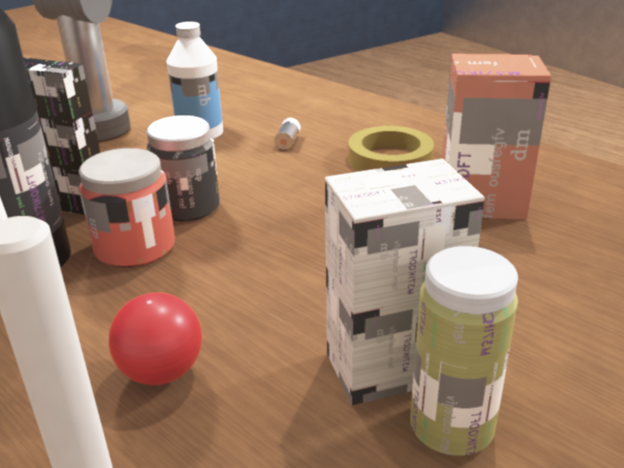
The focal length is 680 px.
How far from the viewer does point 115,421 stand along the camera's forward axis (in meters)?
0.51

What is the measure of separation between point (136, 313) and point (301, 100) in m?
0.63

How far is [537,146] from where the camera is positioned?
698 millimetres

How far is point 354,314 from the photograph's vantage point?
469 mm

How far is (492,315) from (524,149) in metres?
0.34

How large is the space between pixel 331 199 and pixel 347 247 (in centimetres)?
3.9

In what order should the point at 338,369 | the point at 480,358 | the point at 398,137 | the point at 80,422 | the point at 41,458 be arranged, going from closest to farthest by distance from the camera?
the point at 80,422, the point at 480,358, the point at 41,458, the point at 338,369, the point at 398,137

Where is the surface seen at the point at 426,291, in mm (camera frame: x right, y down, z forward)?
(73, 36, 430)

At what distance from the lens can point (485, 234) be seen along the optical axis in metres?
0.72

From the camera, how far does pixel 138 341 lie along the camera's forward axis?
0.50 m

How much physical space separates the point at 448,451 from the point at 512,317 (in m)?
0.12

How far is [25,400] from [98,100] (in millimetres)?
517

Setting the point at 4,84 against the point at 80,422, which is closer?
the point at 80,422

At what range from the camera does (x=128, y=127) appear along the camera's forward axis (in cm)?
97.3

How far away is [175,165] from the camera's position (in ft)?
2.34

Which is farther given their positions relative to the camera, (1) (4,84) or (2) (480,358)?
(1) (4,84)

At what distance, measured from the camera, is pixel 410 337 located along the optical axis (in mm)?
497

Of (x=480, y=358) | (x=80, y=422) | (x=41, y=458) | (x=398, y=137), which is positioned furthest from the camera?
(x=398, y=137)

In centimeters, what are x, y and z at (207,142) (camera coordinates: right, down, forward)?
(-11.3, -9.9, 73.2)

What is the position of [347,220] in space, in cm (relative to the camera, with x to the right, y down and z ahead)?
(2.4, -0.9, 44.3)

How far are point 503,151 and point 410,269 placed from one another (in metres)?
0.30

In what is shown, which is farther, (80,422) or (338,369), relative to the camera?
(338,369)

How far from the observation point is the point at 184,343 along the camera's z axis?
1.672 feet
